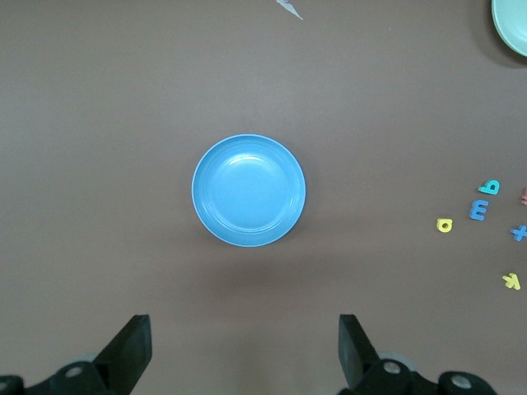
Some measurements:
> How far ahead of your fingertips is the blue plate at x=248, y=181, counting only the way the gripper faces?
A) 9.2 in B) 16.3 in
B)
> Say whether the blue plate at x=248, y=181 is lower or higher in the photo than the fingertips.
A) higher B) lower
A)
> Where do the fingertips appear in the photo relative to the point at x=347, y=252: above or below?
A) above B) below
B)
